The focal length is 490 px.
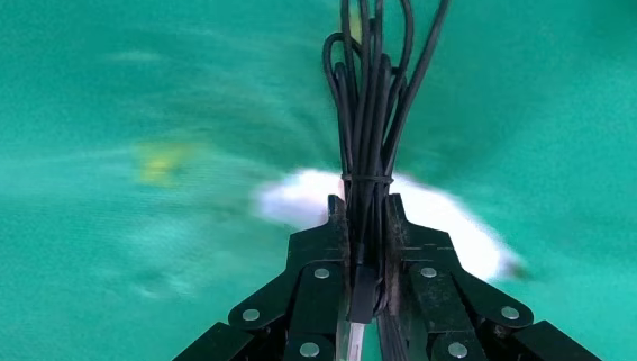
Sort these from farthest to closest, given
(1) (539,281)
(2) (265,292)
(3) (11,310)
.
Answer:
(1) (539,281), (3) (11,310), (2) (265,292)

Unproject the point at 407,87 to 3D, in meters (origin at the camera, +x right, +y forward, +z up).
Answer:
(0.030, 0.167, 0.031)

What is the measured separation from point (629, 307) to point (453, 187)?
9.2 cm

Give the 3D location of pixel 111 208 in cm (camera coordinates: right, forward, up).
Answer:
(-6.0, 14.5, -0.8)

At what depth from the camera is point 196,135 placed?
0.497ft

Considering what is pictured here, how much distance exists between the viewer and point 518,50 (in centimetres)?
18.2

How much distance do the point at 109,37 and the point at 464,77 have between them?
0.117 m

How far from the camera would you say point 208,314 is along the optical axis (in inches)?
5.88

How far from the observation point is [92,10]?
0.147m

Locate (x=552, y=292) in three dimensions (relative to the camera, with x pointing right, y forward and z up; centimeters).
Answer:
(8.8, 18.0, -4.2)

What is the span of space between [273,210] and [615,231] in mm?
136

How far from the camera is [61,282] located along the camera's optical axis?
140mm

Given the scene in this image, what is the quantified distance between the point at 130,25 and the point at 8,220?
0.066 meters

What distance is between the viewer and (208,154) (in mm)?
152

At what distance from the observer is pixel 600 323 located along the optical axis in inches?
7.29

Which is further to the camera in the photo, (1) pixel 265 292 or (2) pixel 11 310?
(2) pixel 11 310

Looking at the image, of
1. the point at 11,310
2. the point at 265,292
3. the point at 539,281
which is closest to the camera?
the point at 265,292

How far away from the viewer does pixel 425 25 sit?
17.3 cm

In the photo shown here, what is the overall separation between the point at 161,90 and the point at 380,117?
0.066 m

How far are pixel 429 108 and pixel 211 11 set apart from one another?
79mm

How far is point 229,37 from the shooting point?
0.512ft

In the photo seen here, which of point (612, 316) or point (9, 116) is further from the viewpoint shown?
point (612, 316)
